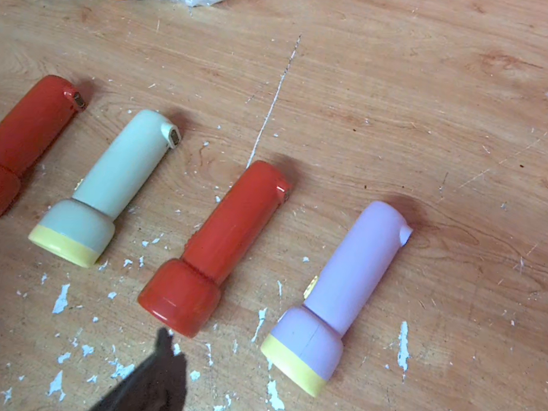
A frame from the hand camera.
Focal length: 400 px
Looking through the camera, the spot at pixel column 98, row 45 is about 47 cm away.
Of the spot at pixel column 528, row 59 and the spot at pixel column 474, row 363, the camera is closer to the spot at pixel column 474, row 363.
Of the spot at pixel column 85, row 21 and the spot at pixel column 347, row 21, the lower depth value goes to the spot at pixel column 347, row 21.
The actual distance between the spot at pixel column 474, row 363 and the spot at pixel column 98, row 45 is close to 46 cm.
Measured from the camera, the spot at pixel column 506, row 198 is 29 cm away.
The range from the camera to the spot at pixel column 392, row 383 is 27 cm.
